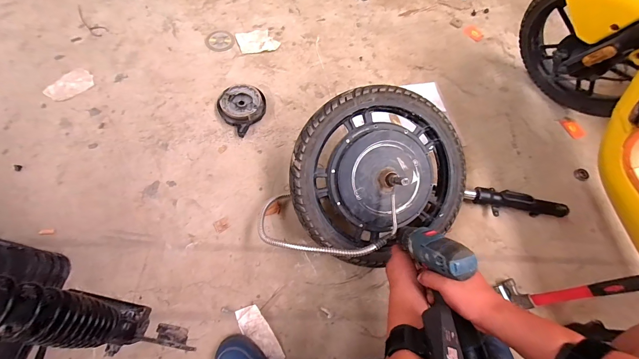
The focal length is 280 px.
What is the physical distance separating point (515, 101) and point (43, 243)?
1312 millimetres

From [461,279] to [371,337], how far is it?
11.66 inches

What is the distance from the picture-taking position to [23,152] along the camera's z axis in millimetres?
714

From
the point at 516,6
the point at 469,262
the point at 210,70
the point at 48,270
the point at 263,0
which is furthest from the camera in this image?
the point at 516,6

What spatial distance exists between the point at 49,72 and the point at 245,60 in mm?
565

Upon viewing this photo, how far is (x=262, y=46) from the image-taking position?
0.889 metres

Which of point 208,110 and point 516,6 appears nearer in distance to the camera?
point 208,110

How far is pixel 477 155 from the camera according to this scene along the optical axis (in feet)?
2.559

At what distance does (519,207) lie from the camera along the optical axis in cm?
71.9

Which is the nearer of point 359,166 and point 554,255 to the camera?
point 359,166

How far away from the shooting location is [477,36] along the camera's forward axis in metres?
0.999

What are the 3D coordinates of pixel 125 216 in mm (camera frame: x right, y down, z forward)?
(-453, 85, 653)

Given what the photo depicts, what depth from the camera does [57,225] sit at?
2.082 feet

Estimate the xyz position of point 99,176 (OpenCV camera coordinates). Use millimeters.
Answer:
(-544, -9, 692)

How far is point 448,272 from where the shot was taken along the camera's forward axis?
0.381 m

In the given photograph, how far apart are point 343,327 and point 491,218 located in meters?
0.462

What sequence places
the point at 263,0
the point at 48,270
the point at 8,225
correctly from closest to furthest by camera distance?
the point at 48,270
the point at 8,225
the point at 263,0

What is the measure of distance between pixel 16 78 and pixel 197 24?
0.533 metres

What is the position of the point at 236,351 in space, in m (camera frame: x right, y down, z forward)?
(-0.155, 0.324, 0.527)

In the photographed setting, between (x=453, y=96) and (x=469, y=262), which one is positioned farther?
(x=453, y=96)

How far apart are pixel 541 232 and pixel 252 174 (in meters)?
0.768

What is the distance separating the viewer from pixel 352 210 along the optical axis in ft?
1.877

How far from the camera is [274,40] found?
0.906m
